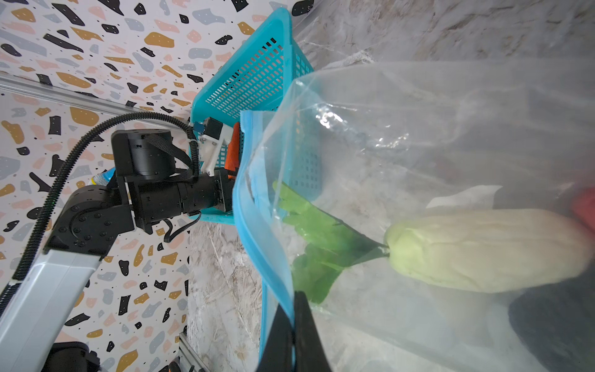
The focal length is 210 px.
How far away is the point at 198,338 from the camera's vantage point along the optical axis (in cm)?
62.5

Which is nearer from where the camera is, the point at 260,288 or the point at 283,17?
the point at 283,17

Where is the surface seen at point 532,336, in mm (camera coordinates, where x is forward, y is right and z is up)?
(161, 185, -110)

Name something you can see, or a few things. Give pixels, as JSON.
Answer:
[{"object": "white radish", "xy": [482, 248]}, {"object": "light blue zipper", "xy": [254, 232]}]

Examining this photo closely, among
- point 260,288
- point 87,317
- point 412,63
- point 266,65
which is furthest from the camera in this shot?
point 87,317

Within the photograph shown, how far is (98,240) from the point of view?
0.25 meters

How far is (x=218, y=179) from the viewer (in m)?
0.34

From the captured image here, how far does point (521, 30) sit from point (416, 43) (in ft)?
0.28

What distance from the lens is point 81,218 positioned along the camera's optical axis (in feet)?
0.77

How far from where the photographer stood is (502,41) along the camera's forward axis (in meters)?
0.19

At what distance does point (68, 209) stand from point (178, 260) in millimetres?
618

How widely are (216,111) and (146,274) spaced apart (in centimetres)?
59.0

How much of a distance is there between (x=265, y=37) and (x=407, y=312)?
37.0 cm

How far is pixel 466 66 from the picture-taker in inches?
7.99

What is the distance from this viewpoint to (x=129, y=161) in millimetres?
263

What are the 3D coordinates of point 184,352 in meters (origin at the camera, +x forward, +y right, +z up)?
(0.691, -0.361, -0.525)

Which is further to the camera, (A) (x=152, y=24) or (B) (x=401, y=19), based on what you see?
(A) (x=152, y=24)

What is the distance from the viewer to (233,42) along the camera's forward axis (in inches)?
18.54
